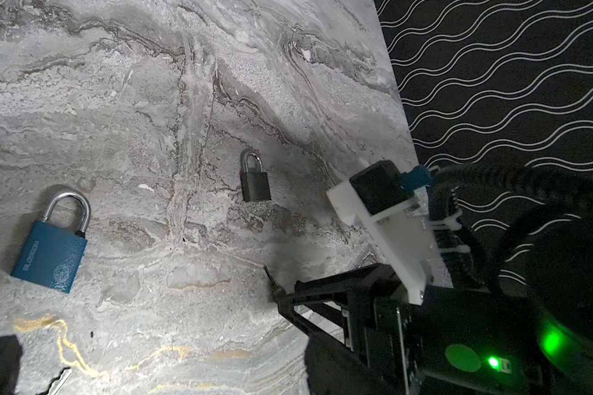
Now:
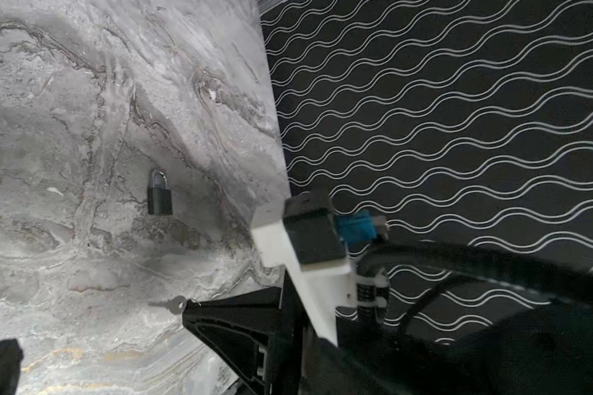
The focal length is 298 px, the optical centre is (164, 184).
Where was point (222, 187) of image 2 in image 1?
[327, 162]
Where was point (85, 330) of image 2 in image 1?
[189, 328]
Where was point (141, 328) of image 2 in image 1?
[247, 325]
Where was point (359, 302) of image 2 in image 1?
moved
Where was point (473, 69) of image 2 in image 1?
out of view
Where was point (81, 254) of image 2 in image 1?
[177, 250]
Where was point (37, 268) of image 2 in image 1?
[136, 267]
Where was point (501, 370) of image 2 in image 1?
moved
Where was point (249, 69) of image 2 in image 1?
[350, 14]
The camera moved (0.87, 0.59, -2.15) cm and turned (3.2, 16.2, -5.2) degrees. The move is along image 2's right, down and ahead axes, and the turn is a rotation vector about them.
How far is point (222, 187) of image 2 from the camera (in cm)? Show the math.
In image 1: (327, 162)
Lens distortion: small
With the camera's turn undone = (327, 162) rotated by (-3.2, -16.2, 5.2) degrees = (230, 190)
Parallax in x = 230 - 222 = 8 px, too small to triangulate
Depth by eye ≈ 46.5 cm
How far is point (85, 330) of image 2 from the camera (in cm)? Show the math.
In image 1: (189, 328)
Lens distortion: small, but non-square pixels can throw off triangulation
Depth by eye ≈ 25.4 cm
